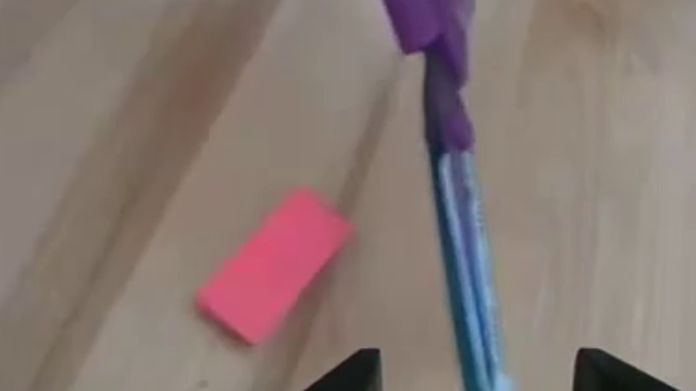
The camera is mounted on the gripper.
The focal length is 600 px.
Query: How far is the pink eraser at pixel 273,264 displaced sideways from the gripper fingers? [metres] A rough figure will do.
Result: Left: 0.05 m.
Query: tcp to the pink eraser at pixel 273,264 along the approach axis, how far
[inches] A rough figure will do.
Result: 2 in.
